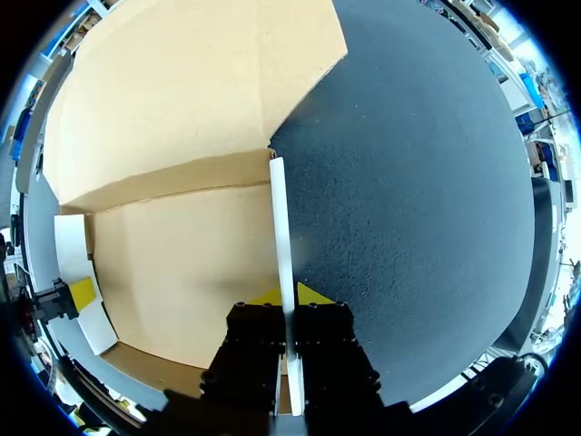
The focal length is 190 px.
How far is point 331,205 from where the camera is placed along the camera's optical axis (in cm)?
10.9

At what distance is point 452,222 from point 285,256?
13.6 cm

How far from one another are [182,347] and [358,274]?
14.2 cm

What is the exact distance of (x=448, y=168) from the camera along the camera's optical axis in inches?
4.42

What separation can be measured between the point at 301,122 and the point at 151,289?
157 mm

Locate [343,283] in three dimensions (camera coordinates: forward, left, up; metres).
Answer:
(0.109, -0.031, -0.040)

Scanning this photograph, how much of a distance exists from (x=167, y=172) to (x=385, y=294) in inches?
6.48

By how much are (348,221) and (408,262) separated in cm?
5.3

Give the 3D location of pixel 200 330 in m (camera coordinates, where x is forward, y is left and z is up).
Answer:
(0.106, 0.065, -0.078)

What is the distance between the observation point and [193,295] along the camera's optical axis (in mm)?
106

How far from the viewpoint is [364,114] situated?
0.362 ft

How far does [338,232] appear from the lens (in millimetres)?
109

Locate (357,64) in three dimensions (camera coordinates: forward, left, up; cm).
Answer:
(11.1, -5.2, 12.5)

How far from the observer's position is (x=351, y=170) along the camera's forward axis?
0.110 m

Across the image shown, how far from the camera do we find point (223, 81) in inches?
4.03

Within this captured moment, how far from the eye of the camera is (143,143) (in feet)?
0.339

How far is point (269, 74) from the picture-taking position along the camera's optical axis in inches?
4.28

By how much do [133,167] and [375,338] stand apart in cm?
21.8
